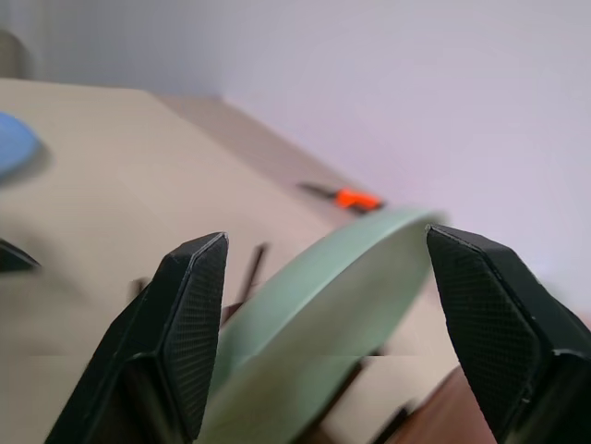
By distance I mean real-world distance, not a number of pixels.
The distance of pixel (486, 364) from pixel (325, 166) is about 667 mm.
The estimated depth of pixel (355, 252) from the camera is 107 mm.
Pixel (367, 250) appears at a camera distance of 109 mm.
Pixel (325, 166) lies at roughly 723 mm from the camera.
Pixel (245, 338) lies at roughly 95 mm from the camera.
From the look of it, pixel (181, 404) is 65 mm from the camera.
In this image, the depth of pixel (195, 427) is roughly 71 mm.
